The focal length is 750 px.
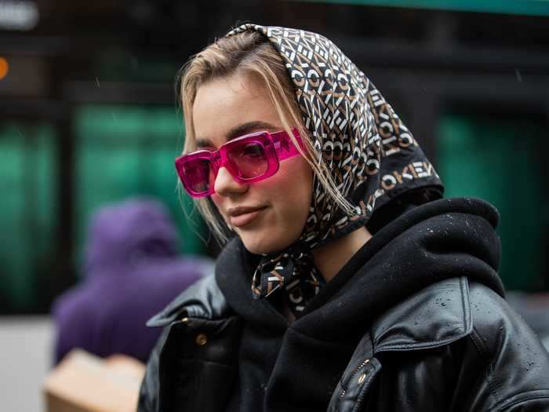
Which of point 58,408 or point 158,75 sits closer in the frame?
point 58,408

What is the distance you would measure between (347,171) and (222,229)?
563 mm

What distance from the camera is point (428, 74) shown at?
19.7 feet

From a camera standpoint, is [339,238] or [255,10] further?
[255,10]

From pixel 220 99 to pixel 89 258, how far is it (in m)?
2.37

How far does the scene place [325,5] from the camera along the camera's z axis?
230 inches

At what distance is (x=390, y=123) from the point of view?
1808 millimetres

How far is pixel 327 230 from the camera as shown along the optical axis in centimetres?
167

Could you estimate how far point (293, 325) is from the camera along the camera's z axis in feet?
5.15

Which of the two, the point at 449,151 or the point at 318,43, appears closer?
the point at 318,43

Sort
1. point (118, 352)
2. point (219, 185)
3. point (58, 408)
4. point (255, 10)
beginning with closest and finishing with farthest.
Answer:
point (219, 185), point (58, 408), point (118, 352), point (255, 10)

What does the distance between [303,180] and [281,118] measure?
0.47 feet

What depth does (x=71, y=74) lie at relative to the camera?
19.1 feet

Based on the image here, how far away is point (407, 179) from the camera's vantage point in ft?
5.74

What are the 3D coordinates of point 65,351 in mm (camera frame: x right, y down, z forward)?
(-1001, 695, 3582)

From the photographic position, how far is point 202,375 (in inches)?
70.2

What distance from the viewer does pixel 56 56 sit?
578 centimetres

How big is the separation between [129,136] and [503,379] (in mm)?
4841

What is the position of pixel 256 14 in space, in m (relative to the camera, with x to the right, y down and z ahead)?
(-0.14, -1.47, 5.76)

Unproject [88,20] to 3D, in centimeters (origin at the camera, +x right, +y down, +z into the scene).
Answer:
(-145, -144, 582)

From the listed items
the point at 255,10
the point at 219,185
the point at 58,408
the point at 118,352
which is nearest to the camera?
the point at 219,185

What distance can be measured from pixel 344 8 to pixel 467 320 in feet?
16.0

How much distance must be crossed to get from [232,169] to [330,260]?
1.03 ft
